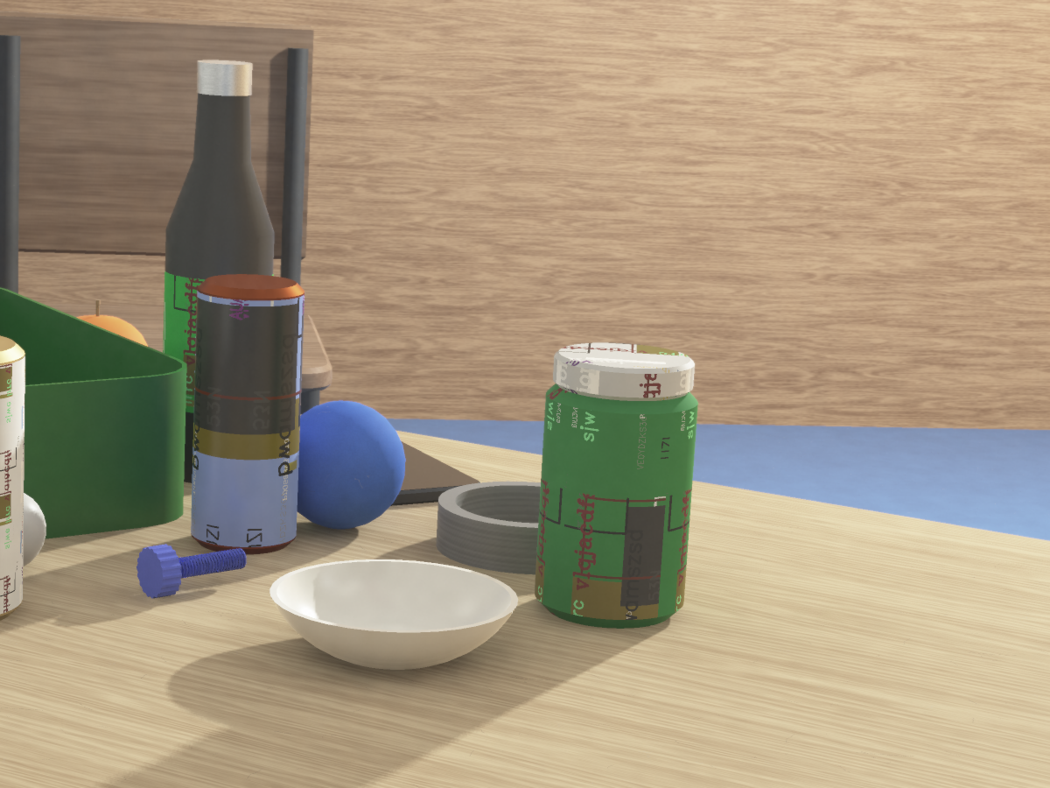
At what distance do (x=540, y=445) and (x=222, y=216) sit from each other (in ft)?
10.70

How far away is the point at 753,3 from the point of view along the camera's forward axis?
4605 millimetres

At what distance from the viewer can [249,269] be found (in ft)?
4.15

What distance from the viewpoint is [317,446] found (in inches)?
46.18

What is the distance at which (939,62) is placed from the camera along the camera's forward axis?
15.400 ft

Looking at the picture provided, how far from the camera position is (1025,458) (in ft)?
15.17

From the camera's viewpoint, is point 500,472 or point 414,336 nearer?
point 500,472

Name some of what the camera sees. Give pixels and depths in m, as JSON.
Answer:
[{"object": "jar", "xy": [616, 485], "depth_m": 1.043}, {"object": "bolt", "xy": [171, 569], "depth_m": 1.062}]

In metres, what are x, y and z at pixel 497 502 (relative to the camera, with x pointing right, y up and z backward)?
(-0.015, -0.057, -1.218)

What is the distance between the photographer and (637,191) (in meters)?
4.65

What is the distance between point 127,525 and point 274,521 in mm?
86

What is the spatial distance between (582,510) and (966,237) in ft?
12.65

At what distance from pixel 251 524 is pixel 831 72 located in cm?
367.0

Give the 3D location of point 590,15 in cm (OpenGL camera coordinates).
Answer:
(12.9, 74.8, -455.7)

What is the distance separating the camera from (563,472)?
1053mm

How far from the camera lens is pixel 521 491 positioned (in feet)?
4.00

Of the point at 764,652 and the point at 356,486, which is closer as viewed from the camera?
the point at 764,652

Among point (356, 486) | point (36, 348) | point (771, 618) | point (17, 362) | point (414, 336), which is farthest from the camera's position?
point (414, 336)
